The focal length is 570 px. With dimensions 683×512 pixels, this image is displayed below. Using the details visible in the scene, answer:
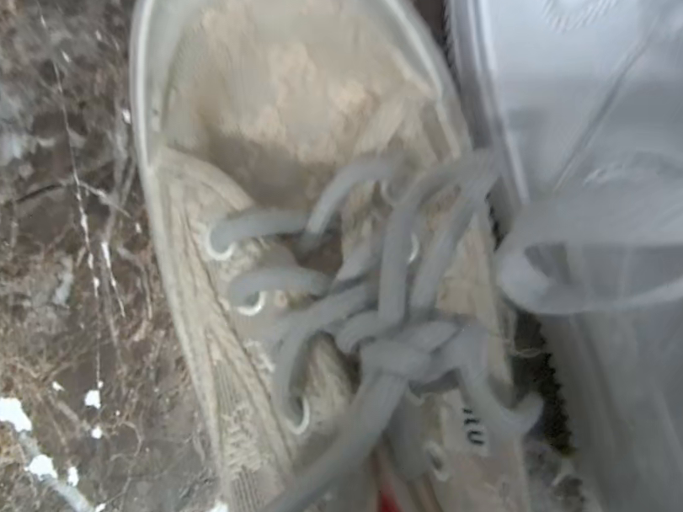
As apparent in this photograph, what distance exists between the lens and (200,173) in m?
0.143

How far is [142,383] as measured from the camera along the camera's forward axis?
195 millimetres

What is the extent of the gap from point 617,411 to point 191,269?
0.353 feet

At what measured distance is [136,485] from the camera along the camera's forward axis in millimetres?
190

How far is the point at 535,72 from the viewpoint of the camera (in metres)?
0.155

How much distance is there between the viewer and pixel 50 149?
207 millimetres

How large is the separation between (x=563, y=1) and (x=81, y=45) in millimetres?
163

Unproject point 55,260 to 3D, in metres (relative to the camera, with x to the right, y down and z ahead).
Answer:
(-0.100, 0.002, 0.202)

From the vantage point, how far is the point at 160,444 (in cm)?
19.2

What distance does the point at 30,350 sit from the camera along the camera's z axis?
199 mm

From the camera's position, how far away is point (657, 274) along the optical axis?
8.4cm

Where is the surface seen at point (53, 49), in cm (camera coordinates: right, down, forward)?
(-10.3, -6.9, 21.2)

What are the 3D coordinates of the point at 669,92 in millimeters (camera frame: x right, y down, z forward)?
(69, -32, 120)

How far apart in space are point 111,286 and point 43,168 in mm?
47

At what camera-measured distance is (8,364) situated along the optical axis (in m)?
0.199
